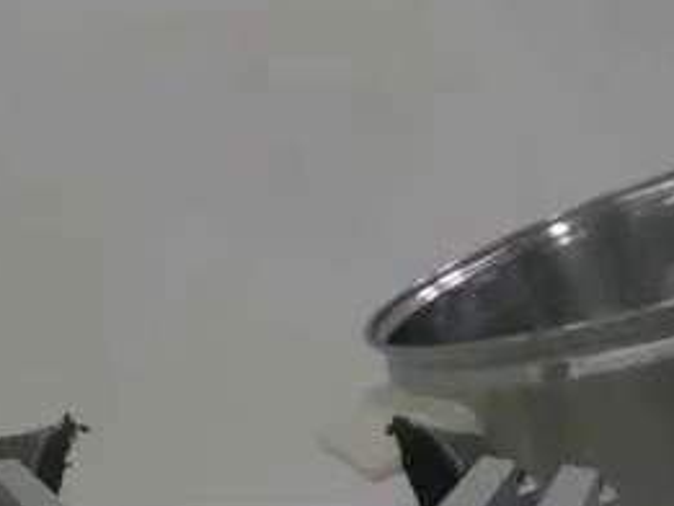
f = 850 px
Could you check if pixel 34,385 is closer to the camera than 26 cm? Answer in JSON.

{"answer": false}

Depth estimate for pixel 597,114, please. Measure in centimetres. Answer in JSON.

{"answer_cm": 74.6}

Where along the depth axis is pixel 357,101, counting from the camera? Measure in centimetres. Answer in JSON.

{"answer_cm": 68.7}

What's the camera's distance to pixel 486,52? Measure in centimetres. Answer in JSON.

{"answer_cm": 71.7}

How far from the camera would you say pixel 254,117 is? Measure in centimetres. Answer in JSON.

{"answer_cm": 66.4}

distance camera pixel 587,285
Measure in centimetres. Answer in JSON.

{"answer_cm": 49.7}

